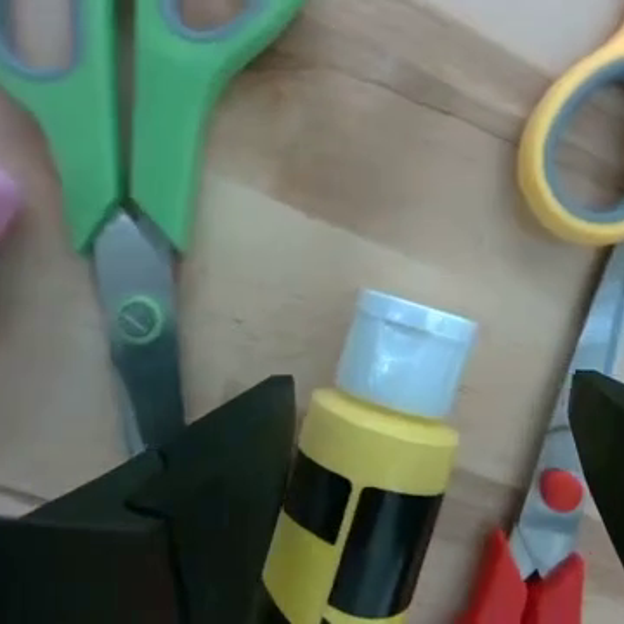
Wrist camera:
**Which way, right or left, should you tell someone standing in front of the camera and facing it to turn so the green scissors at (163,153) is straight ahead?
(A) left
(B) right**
B

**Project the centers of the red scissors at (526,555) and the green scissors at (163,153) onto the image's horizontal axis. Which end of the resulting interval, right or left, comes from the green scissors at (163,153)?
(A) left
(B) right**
A

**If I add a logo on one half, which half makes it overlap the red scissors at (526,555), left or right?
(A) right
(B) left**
A

